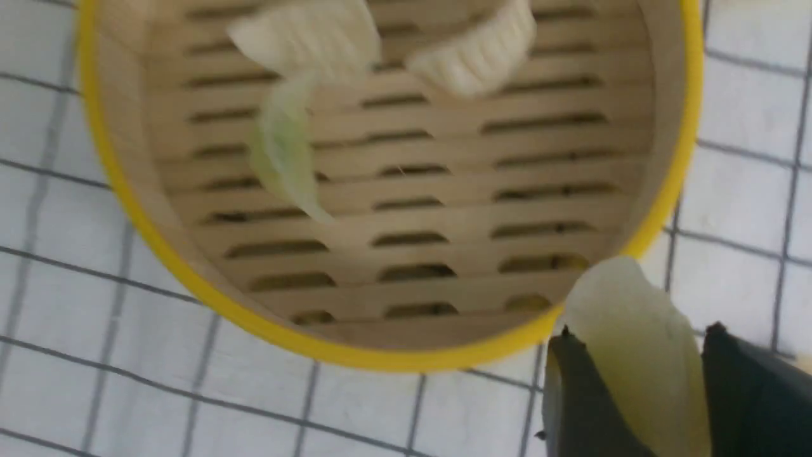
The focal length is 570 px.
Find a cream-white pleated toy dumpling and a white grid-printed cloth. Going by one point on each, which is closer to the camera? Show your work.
Cream-white pleated toy dumpling: pixel (469, 64), depth ≈ 22.3 cm
White grid-printed cloth: pixel (136, 378), depth ≈ 25.3 cm
Depths: 22.3 < 25.3
Answer: cream-white pleated toy dumpling
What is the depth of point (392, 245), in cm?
22.6
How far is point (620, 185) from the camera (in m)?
0.217
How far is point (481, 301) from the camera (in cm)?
22.0
